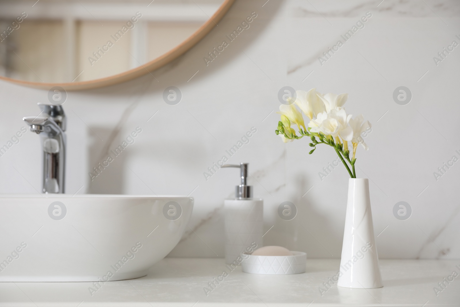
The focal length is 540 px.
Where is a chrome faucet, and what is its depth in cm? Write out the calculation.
Location: (51, 144)
Edge pixels: (47, 104), (56, 192)
Size in pixels = √((56 − 47)² + (192 − 104)²) = 88 px
Physical size ≈ 18.6 cm
Depth = focal length × physical size / size in pixels = 540 × 18.6 / 88 = 114.1 cm
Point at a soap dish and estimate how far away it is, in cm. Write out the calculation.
Location: (274, 263)
Edge pixels: (241, 264), (306, 262)
Size in pixels = √((306 − 241)² + (264 − 262)²) = 65 px
Physical size ≈ 11.6 cm
Depth = focal length × physical size / size in pixels = 540 × 11.6 / 65 = 96.4 cm
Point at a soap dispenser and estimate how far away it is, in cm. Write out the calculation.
Location: (242, 219)
Edge pixels: (239, 262), (245, 163)
Size in pixels = √((245 − 239)² + (262 − 163)²) = 99 px
Physical size ≈ 19.8 cm
Depth = focal length × physical size / size in pixels = 540 × 19.8 / 99 = 108.0 cm
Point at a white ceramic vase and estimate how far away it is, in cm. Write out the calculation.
Location: (359, 240)
Edge pixels: (358, 178), (360, 287)
Size in pixels = √((360 − 358)² + (287 − 178)²) = 109 px
Physical size ≈ 17.7 cm
Depth = focal length × physical size / size in pixels = 540 × 17.7 / 109 = 87.7 cm
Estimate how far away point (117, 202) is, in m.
0.856
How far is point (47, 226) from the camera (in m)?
0.852
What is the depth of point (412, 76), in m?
1.204
